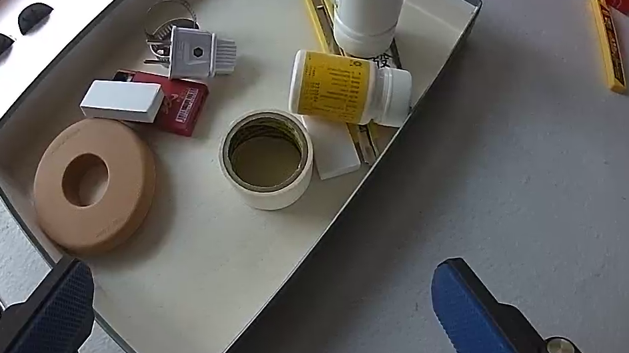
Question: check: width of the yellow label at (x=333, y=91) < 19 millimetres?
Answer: No.

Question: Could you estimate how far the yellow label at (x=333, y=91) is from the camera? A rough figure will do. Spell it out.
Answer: Two hundred two millimetres.

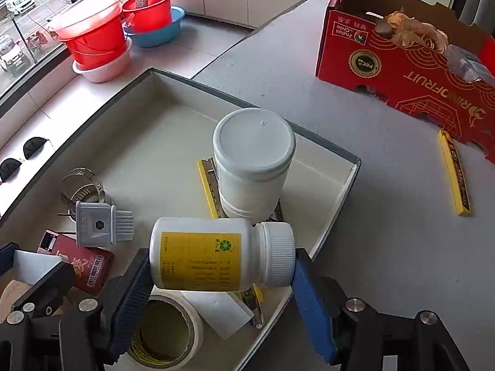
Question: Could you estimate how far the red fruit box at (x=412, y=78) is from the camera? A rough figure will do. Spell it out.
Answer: One hundred ninety-five millimetres.

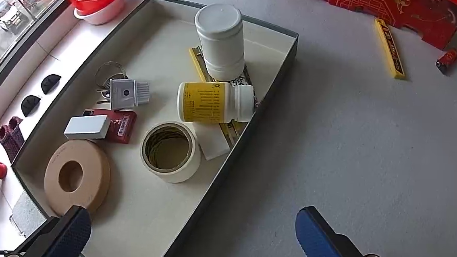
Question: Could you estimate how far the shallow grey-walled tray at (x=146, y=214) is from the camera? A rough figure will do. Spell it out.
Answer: Two hundred fifteen millimetres.

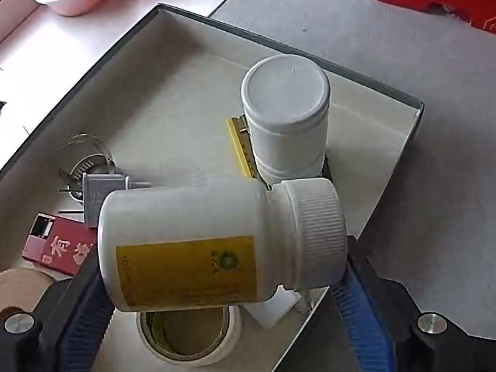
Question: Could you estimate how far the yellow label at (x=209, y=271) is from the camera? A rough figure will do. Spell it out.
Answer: Ninety-three millimetres.

